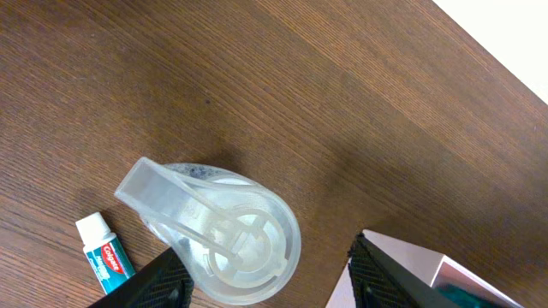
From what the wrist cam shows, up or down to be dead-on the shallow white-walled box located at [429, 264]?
Down.

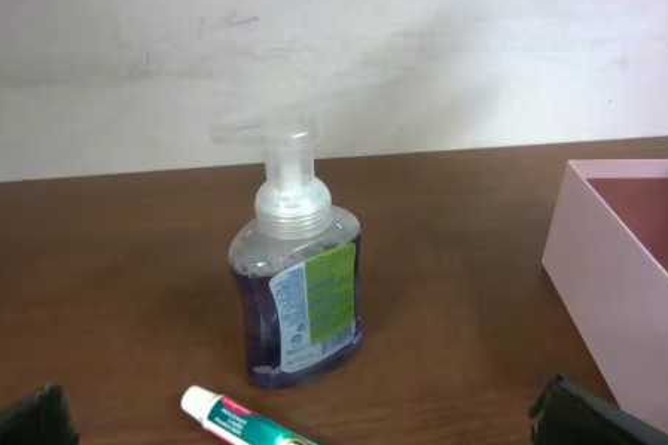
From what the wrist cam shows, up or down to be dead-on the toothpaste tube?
Down.

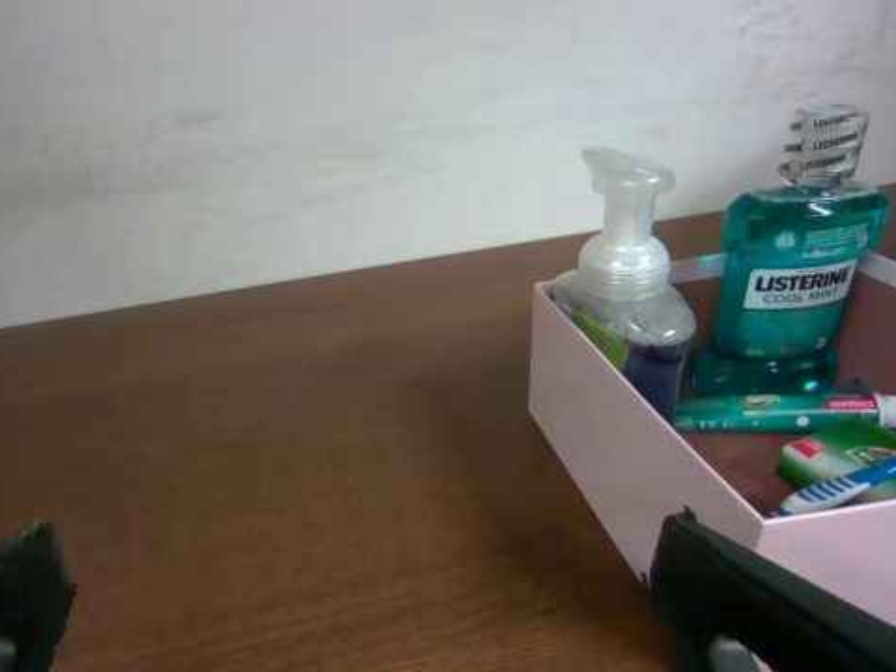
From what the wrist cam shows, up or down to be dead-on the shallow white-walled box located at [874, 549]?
Down.

